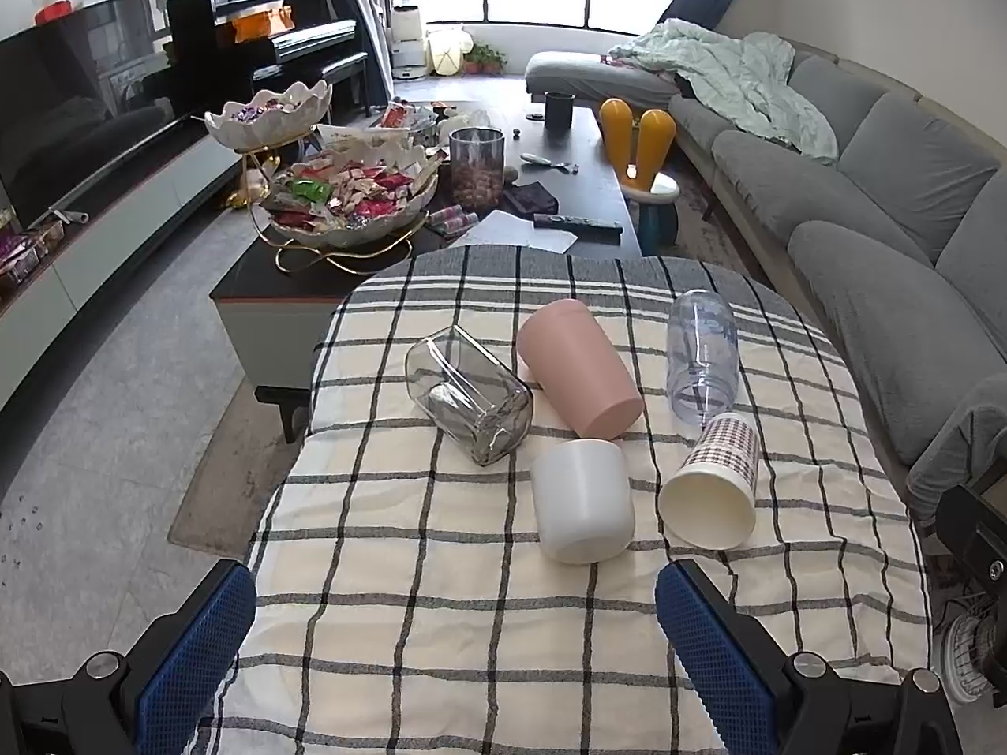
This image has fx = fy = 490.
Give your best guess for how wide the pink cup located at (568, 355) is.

about 7 cm

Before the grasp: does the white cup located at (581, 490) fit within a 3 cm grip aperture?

no

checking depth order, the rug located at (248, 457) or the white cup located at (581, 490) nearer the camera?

the white cup

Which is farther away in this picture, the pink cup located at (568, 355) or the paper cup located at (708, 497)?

the pink cup

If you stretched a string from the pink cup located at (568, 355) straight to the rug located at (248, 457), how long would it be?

about 84 cm

